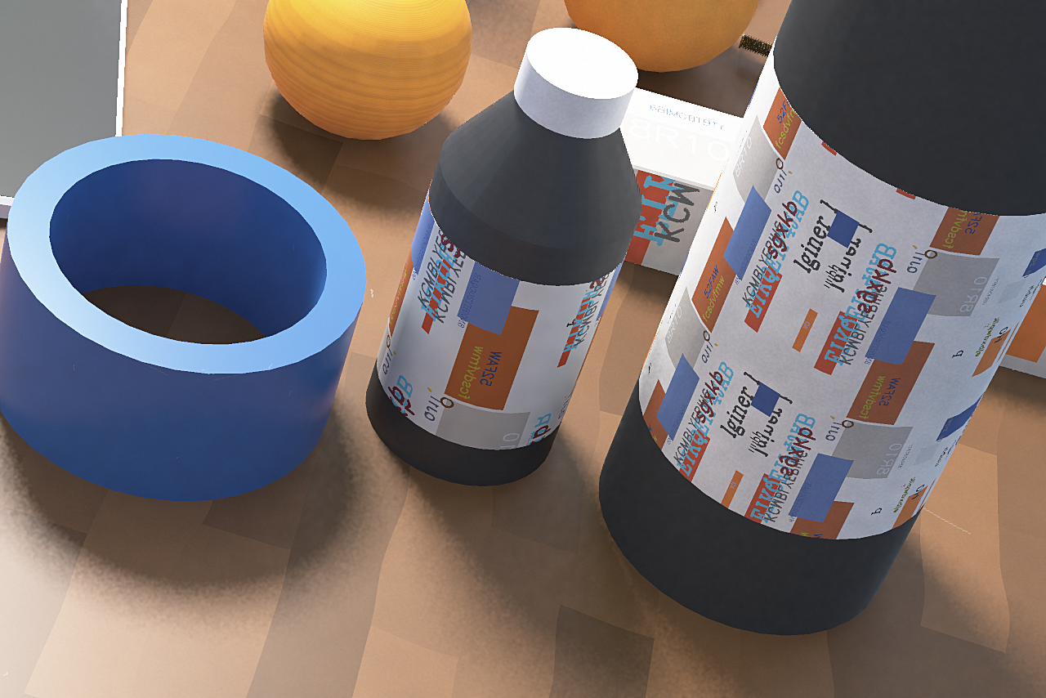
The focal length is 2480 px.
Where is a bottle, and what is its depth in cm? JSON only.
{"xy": [511, 268], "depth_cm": 65.2}
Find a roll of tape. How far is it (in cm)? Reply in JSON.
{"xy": [151, 386], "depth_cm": 64.1}
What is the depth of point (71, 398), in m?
0.651
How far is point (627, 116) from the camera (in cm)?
79.4
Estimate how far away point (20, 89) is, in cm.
76.9
